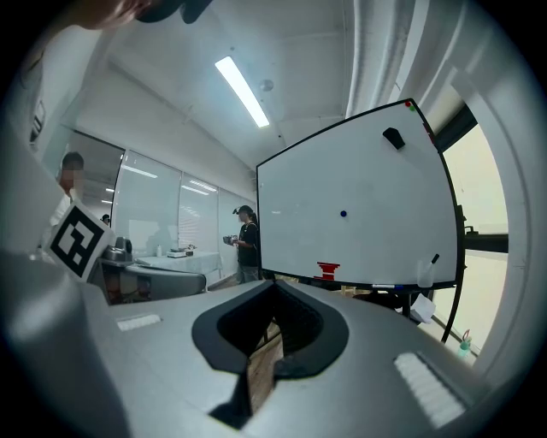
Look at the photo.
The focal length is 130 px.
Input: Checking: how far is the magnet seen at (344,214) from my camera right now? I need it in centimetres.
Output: 61.9 cm
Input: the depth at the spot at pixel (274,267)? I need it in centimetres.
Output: 91.8 cm
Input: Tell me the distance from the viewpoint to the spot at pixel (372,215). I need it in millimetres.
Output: 525 mm
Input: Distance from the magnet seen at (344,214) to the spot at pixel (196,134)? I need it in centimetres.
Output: 311.2 cm
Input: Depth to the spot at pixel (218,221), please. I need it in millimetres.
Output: 2994 mm
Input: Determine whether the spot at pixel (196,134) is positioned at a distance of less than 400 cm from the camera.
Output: yes
